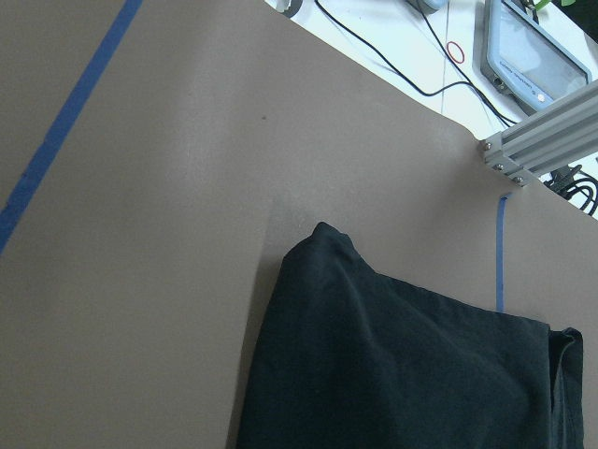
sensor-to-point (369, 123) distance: 40.8 centimeters
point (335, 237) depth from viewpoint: 31.1 centimeters
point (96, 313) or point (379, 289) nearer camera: point (96, 313)
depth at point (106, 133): 28.0 centimeters
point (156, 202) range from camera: 28.2 centimeters
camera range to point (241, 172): 32.2 centimeters
